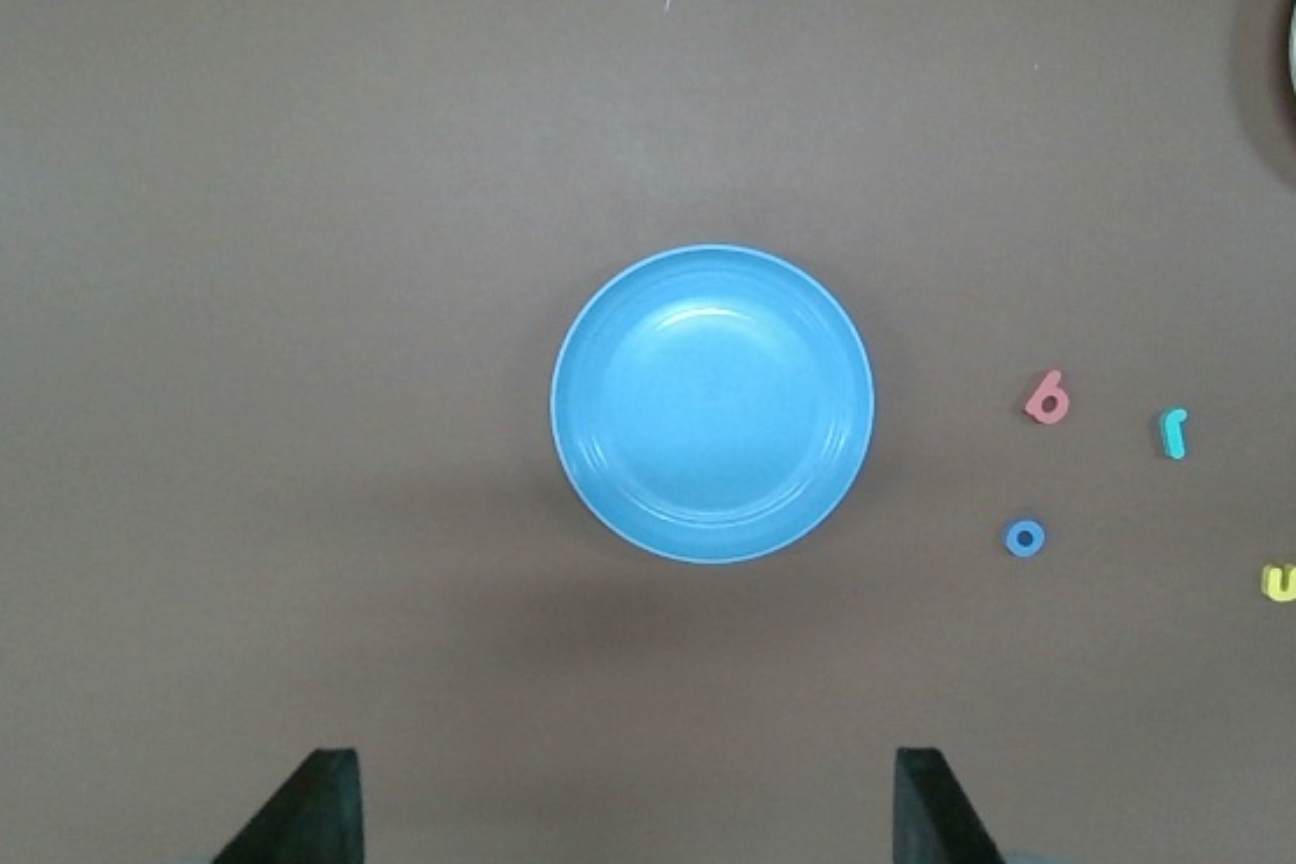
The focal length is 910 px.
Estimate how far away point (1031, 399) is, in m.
0.58
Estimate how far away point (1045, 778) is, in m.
0.62
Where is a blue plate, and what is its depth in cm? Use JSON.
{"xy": [714, 376], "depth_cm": 56.9}
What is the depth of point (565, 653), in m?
0.60
